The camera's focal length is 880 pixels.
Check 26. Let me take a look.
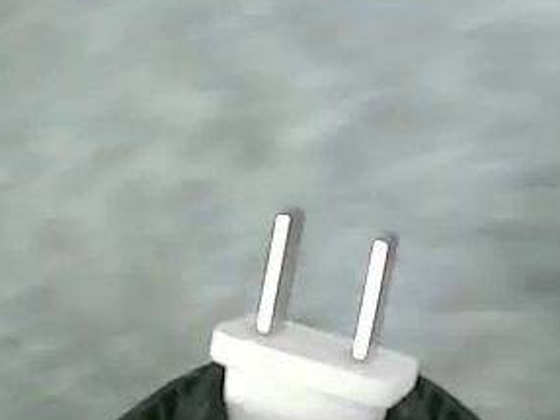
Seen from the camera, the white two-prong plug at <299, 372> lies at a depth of 11.7cm.
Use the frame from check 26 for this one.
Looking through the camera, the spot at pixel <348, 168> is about 17.3cm away.
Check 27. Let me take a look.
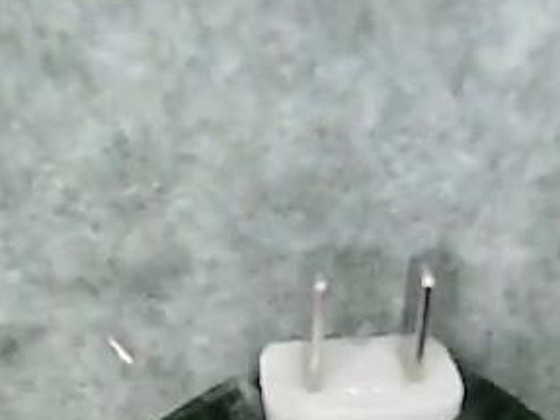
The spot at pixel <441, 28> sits 11.7cm from the camera.
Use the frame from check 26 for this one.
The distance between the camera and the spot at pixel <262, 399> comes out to 11.9cm.
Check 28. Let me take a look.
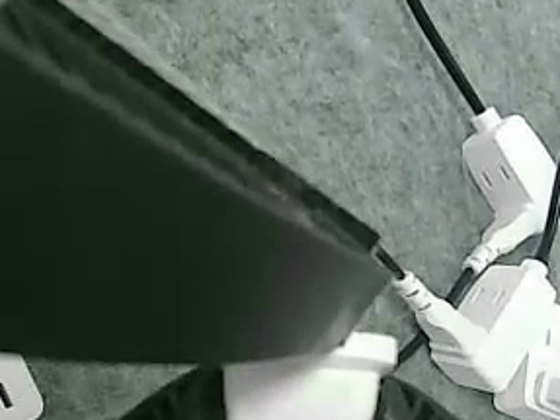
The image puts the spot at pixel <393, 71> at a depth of 39.3cm.
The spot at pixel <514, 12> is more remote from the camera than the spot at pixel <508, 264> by 6.2cm.
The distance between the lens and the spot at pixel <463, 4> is 43.5cm.
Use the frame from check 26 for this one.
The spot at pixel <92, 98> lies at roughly 17.2cm from the camera.
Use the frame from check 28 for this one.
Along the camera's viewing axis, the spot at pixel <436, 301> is 33.8cm out.
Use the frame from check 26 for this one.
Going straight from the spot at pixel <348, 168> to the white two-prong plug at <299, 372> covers 6.4cm.
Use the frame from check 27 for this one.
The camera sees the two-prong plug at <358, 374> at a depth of 11.4cm.
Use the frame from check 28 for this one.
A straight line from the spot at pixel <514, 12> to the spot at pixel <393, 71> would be 10.4cm long.
